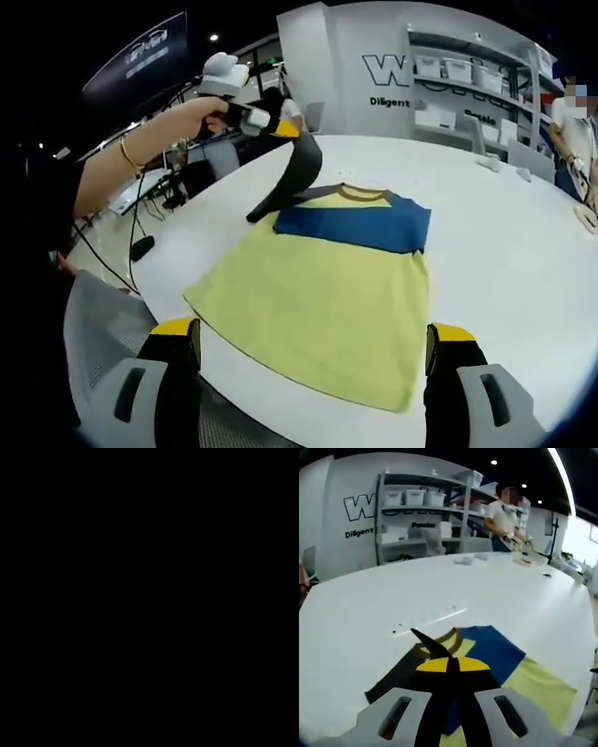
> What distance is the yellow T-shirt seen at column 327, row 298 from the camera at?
10.1 inches
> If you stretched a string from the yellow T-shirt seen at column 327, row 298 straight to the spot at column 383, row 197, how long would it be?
11.2 inches
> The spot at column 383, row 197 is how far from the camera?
16.9 inches
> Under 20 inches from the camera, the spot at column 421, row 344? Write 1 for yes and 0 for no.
1
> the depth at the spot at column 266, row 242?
14.5 inches
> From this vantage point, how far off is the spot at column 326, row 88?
78.7 inches
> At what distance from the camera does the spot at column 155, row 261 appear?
14.8 inches
